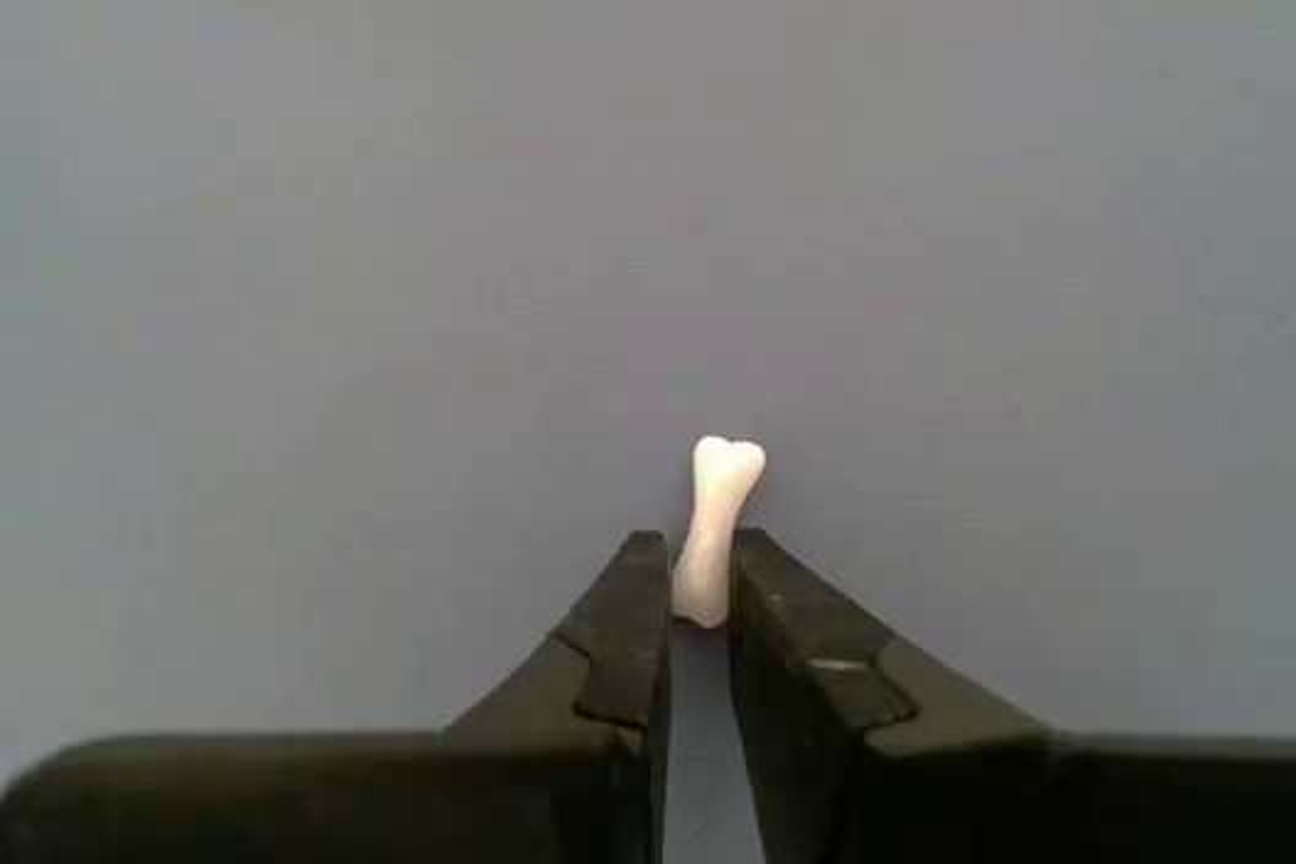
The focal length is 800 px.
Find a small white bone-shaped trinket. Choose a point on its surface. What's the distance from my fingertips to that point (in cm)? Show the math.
Where the fingertips would meet: at (702, 572), depth ≈ 10.9 cm
Small white bone-shaped trinket: at (730, 462), depth ≈ 10.5 cm
Forward = object depth - fingertip depth = 10.5 - 10.9 = -0.4 cm
Right of the fingertips ≈ 0.3 cm
Down from the fingertips ≈ -1.5 cm
Total distance = √(forward² + right² + down²) = √((-0.4)² + 0.3² + (-1.5)²) = 1.6 cm
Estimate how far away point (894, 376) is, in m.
0.11
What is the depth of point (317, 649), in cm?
10.7
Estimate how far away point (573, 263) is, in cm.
11.2
